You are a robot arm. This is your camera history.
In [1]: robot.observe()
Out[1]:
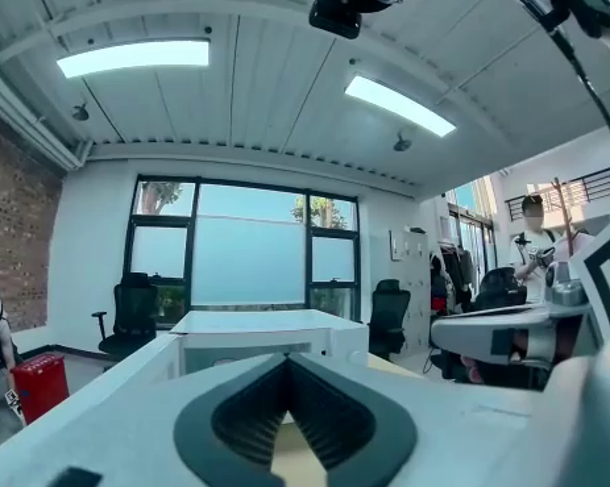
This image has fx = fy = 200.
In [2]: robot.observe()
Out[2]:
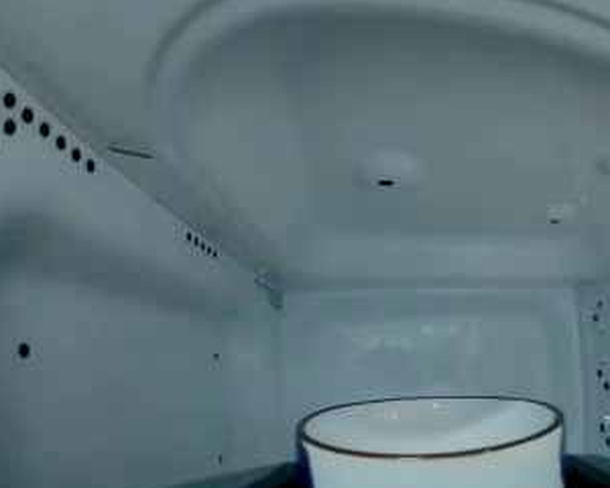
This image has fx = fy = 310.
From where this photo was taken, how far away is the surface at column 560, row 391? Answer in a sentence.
The surface at column 560, row 391 is at a depth of 21.7 centimetres.
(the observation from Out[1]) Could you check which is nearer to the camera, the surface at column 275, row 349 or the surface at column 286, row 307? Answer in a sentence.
The nearer to the camera, of the surface at column 275, row 349 and the surface at column 286, row 307, is the surface at column 275, row 349.
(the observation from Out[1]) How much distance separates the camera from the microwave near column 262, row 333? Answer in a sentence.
Relative to the camera, the microwave near column 262, row 333 sits at a depth of 39.5 centimetres.
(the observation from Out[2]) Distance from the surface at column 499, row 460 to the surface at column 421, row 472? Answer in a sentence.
The estimated distance from the surface at column 499, row 460 to the surface at column 421, row 472 is 1.6 centimetres.
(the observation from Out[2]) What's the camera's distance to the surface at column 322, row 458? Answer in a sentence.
The camera sees the surface at column 322, row 458 at a depth of 6.0 centimetres.
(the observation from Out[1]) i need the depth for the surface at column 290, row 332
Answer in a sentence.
The surface at column 290, row 332 is at a depth of 41.8 centimetres.
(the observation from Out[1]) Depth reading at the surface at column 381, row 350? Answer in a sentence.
In camera coordinates, the surface at column 381, row 350 has a depth of 185.4 centimetres.
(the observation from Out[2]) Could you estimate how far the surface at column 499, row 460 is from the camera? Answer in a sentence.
The surface at column 499, row 460 has a depth from the camera of 4.1 centimetres.
